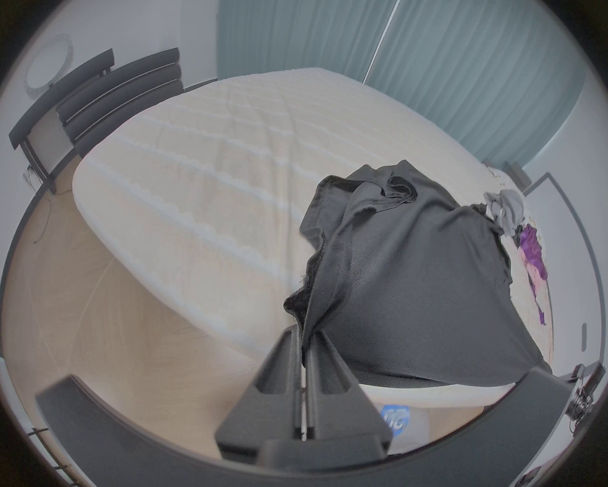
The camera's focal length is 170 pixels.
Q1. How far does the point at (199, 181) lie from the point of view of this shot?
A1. 18.8 cm

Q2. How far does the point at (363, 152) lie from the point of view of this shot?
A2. 30.1 cm

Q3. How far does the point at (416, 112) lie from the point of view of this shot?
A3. 78.6 cm

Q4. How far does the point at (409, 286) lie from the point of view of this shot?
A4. 16.9 cm

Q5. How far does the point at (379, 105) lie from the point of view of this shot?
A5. 55.6 cm

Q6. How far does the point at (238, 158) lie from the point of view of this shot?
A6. 21.9 cm

